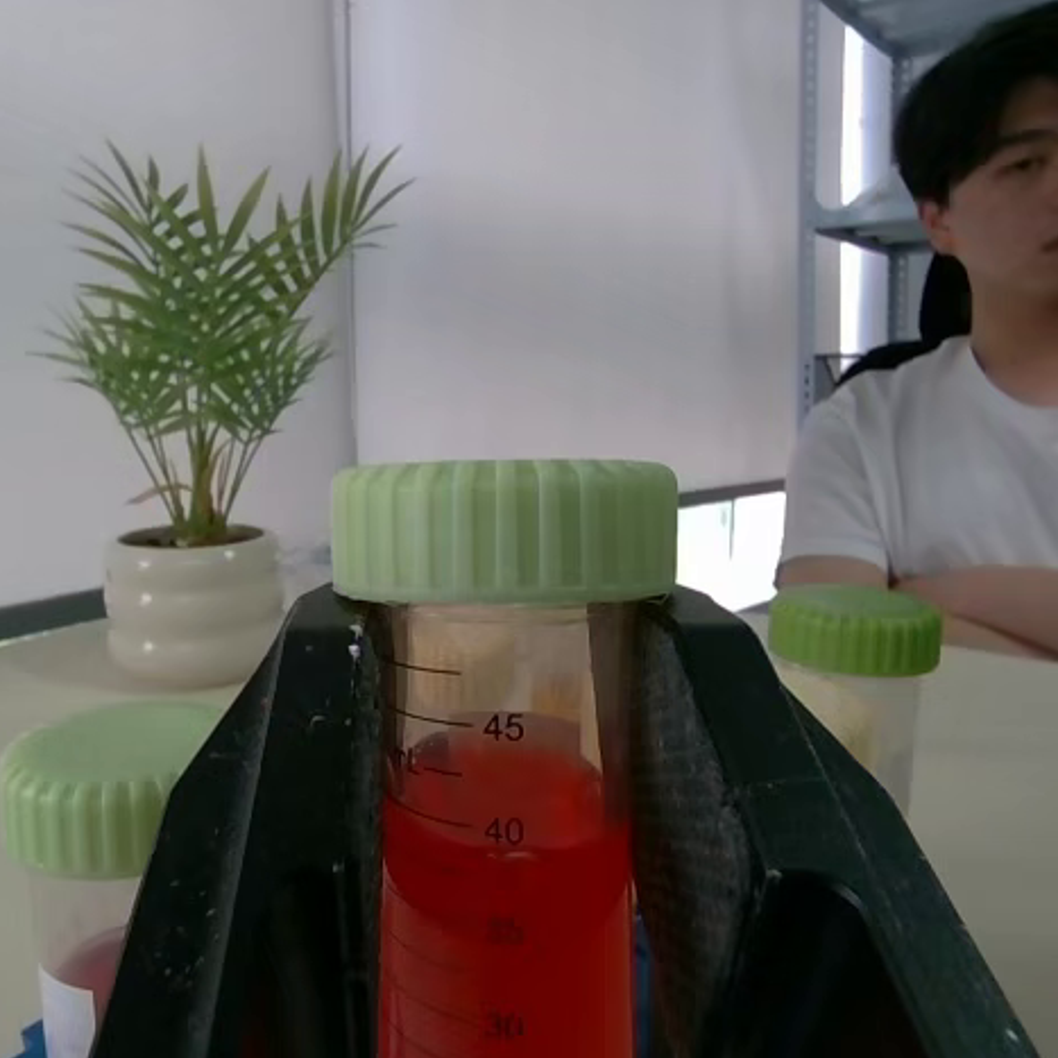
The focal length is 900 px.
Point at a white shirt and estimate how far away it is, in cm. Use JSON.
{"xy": [927, 472], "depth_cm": 83.0}
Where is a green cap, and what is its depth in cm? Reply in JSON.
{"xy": [454, 529], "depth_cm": 7.5}
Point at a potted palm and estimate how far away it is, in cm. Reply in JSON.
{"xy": [191, 334], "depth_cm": 45.7}
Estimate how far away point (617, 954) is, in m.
0.089
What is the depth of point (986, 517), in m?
0.803
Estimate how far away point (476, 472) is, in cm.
7.5
